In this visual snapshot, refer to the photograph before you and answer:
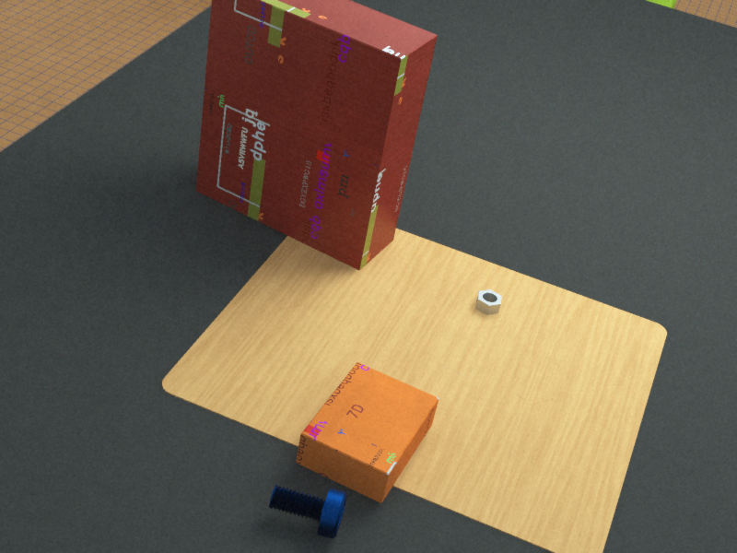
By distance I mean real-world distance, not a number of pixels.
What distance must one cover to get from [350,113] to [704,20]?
2.716 feet

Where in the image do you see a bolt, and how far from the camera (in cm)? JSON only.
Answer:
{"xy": [312, 508], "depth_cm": 71.9}

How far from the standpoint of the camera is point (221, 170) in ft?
3.226

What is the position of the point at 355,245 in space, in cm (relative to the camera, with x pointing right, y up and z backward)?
(-1.1, 2.6, -94.5)

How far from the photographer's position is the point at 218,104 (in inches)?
37.38

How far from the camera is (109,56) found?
286.8 cm

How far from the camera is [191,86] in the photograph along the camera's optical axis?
116.3 cm

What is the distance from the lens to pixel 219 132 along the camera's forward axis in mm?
963

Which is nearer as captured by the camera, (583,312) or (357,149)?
(357,149)

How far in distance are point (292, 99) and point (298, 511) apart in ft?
1.135

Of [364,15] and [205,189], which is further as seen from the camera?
[205,189]

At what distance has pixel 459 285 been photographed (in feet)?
3.161

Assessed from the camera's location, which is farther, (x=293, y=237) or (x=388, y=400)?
(x=293, y=237)

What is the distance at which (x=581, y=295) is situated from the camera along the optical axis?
38.67 inches

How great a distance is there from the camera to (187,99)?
3.743 feet

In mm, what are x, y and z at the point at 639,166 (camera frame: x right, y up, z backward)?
(283, 115, -1181)

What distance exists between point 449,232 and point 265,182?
6.95 inches

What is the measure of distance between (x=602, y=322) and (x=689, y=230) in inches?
7.83
